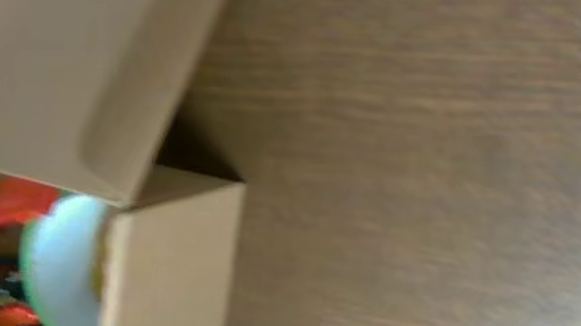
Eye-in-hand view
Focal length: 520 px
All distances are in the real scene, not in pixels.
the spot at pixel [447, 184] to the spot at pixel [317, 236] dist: 71 mm.
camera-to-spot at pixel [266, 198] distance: 274 mm.
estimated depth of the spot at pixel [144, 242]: 201 mm.
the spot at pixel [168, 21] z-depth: 217 mm.
